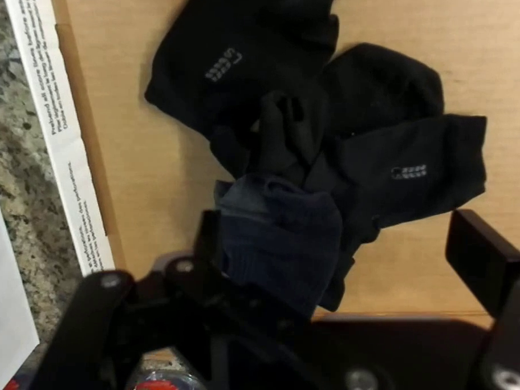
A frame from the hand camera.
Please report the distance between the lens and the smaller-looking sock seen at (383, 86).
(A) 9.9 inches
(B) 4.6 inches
(A) 9.9 inches
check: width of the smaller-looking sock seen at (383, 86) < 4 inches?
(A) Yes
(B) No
(A) Yes
